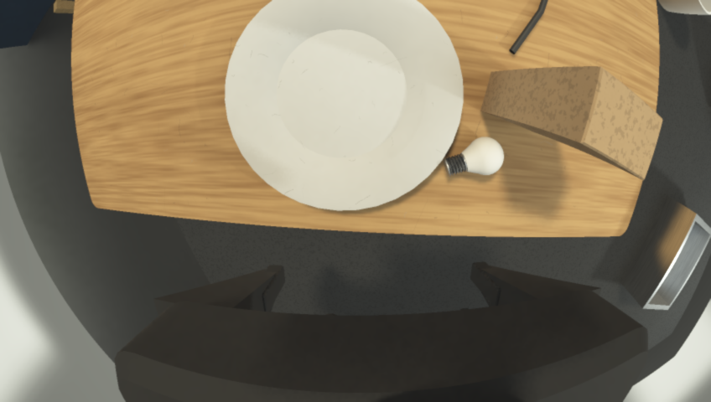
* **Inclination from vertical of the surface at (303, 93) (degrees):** 90 deg
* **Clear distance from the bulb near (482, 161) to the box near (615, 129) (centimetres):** 1.4 centimeters
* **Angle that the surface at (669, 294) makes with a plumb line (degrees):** 1 deg
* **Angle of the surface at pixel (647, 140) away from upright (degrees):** 90 deg
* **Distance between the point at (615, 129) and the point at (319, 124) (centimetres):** 15.2 centimeters
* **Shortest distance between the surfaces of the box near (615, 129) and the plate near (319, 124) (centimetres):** 1.6 centimeters
